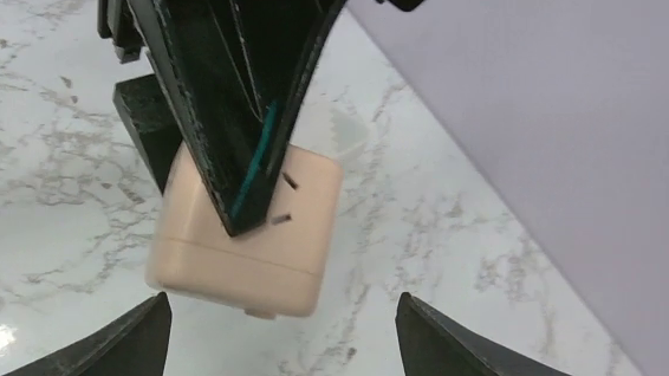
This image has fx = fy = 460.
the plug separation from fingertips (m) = 0.014
